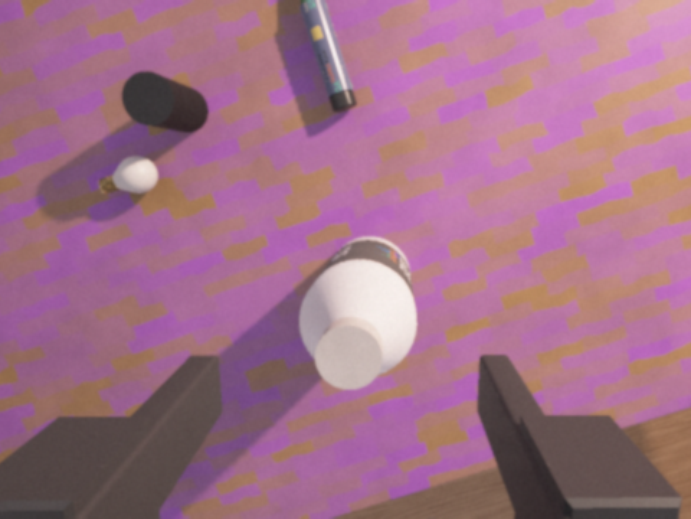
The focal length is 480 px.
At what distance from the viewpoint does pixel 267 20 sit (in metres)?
0.35

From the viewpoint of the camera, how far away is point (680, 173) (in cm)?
33.8

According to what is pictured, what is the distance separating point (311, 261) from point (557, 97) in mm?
219

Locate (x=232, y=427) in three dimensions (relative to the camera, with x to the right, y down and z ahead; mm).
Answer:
(-93, 139, 412)

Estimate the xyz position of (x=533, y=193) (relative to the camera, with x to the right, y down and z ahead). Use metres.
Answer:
(0.141, -0.049, 0.352)

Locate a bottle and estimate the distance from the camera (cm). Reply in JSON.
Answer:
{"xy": [360, 307], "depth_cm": 23.5}

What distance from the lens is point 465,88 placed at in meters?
0.34

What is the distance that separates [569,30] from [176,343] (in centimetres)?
37.9

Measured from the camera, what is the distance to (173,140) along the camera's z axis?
374mm

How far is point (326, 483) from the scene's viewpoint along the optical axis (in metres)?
0.41

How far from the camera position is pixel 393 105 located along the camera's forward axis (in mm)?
352

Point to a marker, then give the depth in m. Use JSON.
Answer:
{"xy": [328, 55], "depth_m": 0.334}

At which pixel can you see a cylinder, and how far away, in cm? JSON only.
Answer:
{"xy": [163, 103], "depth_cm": 31.3}

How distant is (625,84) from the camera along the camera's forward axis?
1.089ft

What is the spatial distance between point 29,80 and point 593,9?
0.41 m

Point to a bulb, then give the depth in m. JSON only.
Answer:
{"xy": [131, 176], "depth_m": 0.356}

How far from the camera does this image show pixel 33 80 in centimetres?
37.7

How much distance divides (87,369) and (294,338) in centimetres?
17.2
